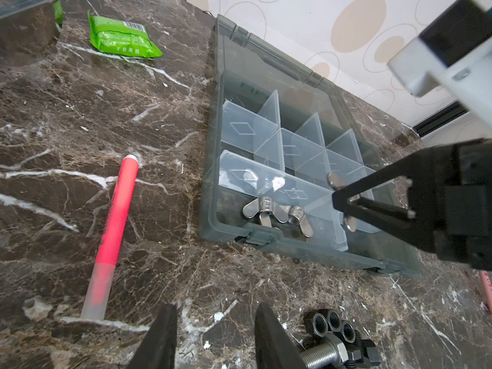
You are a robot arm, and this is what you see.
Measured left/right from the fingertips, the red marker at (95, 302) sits 9 cm to the left.
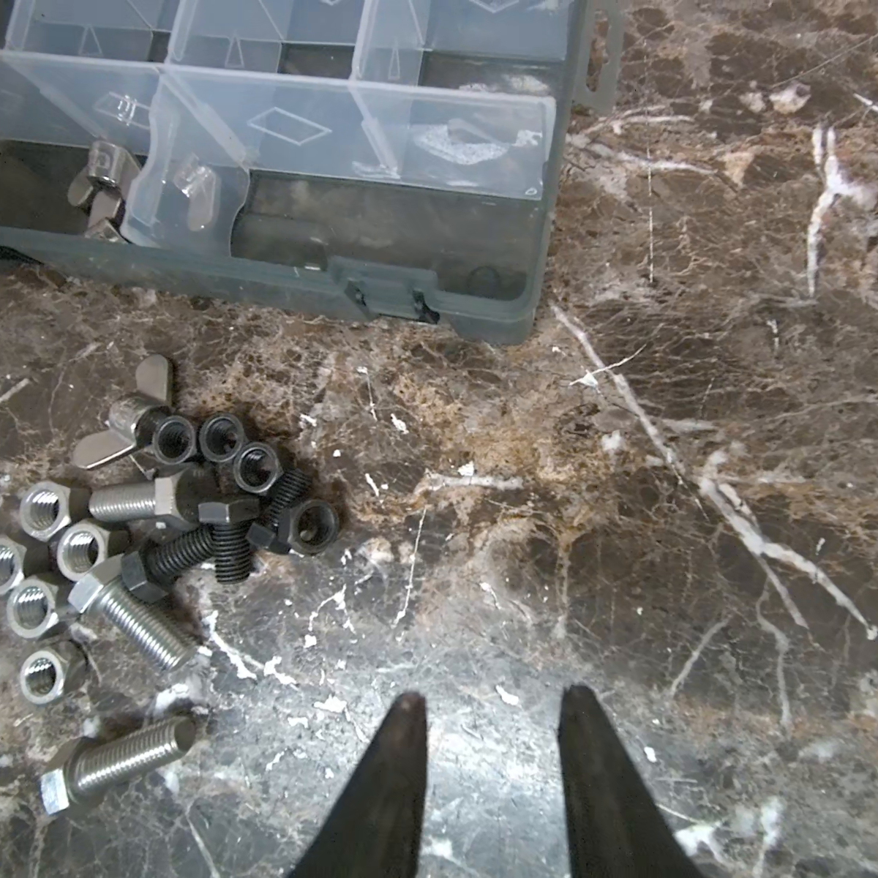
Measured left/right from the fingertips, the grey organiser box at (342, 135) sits 6 cm to the left.
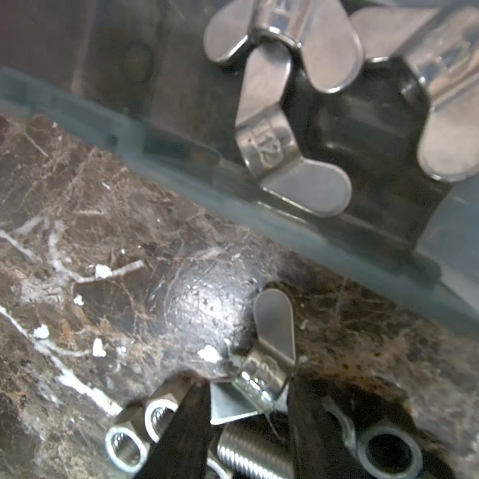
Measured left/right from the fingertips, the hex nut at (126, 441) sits 6 cm to the left.
